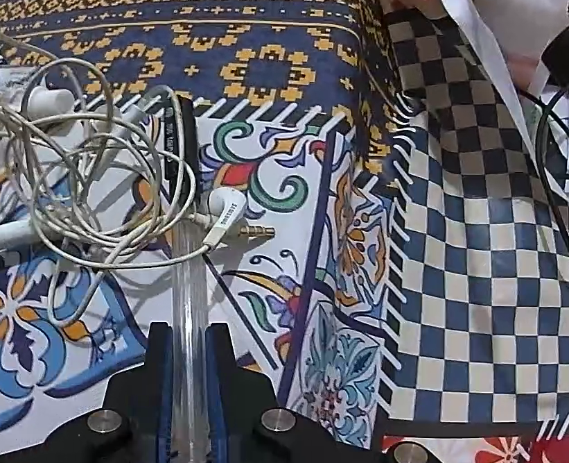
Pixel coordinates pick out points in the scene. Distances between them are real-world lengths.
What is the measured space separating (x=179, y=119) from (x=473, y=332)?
0.554ft

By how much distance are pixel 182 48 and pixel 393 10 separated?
130 mm

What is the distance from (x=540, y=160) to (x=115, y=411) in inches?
9.46

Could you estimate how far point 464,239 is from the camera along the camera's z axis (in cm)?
21.8

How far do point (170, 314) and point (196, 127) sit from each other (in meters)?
0.075

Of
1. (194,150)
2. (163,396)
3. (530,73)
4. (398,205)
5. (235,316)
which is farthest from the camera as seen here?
(530,73)

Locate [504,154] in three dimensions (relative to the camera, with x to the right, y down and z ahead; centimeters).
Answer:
(13.2, -4.4, 22.7)

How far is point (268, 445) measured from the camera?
73mm

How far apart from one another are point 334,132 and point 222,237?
63mm

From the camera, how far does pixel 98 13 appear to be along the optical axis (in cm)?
22.1

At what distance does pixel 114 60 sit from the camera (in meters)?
0.195

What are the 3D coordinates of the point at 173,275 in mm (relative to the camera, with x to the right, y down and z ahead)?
(-36, 14, 137)

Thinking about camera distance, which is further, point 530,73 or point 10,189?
point 530,73

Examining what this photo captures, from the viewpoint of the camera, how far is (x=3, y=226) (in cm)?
14.2

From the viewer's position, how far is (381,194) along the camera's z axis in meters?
0.202

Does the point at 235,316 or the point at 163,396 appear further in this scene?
the point at 235,316

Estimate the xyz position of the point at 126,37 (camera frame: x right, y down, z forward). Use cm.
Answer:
(-8.1, -10.7, 20.5)

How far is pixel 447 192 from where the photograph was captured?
22.5 cm

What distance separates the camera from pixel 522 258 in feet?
0.677

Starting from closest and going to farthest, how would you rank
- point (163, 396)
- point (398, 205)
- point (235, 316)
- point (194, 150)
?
1. point (163, 396)
2. point (235, 316)
3. point (194, 150)
4. point (398, 205)

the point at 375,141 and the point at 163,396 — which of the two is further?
the point at 375,141

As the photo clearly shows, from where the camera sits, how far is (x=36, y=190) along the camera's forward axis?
147mm

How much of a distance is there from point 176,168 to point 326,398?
0.099 meters
